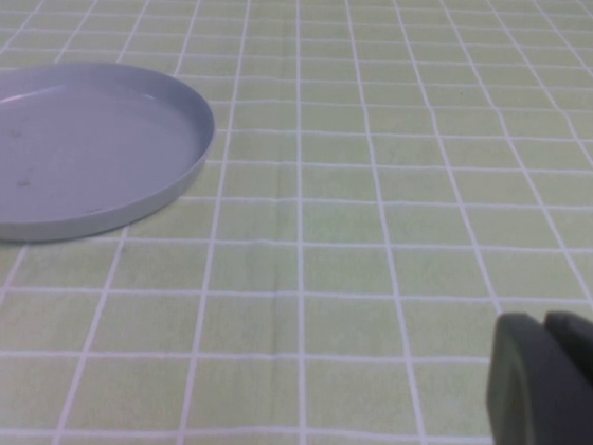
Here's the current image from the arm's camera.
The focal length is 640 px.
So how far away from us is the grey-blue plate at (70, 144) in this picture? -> 42.3 cm.
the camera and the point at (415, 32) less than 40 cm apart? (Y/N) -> N.
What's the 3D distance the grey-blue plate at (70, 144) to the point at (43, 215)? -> 7.5 cm.
